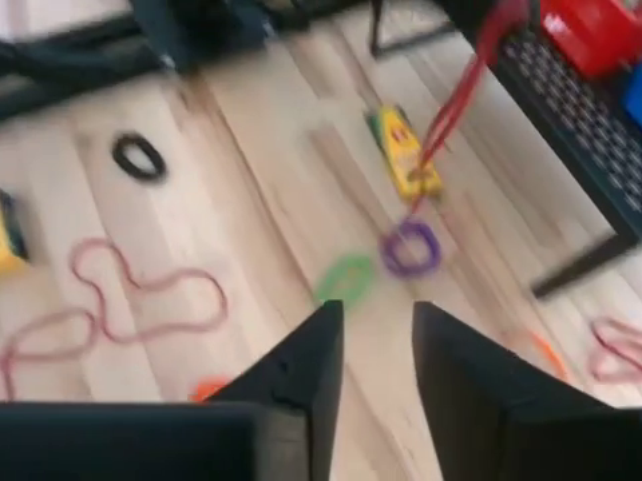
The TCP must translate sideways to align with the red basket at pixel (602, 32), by 5.7 inches right.
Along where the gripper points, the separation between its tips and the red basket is 7.5 inches.
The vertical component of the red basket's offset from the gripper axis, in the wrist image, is 3.3 inches up.
